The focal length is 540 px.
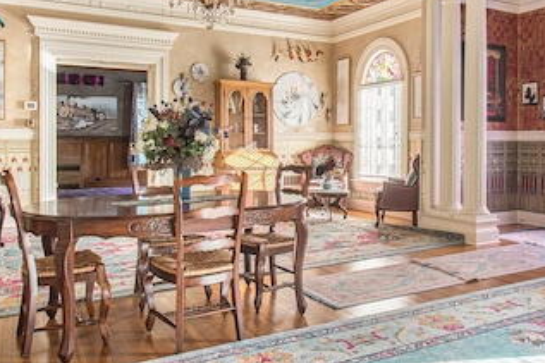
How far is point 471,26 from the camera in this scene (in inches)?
239

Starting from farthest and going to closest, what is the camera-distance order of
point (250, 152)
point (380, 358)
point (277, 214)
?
point (250, 152)
point (277, 214)
point (380, 358)

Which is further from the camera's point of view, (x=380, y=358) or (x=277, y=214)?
(x=277, y=214)

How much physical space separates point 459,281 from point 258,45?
233 inches

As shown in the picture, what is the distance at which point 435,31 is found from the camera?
6629 mm

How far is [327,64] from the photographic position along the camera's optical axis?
32.6 ft

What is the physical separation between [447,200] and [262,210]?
3766 mm

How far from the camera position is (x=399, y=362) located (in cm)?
307

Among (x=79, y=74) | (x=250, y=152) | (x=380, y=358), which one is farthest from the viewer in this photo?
(x=79, y=74)

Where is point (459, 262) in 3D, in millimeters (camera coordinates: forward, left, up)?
(5308, -1854, -776)

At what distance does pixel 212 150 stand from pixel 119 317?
1333mm

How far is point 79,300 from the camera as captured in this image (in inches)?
171

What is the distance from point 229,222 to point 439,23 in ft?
15.3

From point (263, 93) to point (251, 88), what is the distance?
301 mm

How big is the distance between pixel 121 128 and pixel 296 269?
32.5 feet

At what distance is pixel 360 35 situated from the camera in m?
9.24

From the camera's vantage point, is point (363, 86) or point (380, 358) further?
point (363, 86)

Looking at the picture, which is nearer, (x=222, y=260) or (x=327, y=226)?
(x=222, y=260)

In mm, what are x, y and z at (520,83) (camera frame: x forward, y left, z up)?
(7819, -3781, 1498)

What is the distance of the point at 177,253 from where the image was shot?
10.7 ft

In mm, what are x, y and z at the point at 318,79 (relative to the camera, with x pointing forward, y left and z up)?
(9852, -880, 1917)

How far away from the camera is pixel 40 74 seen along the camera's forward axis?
302 inches

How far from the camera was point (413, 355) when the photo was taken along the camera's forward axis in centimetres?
315
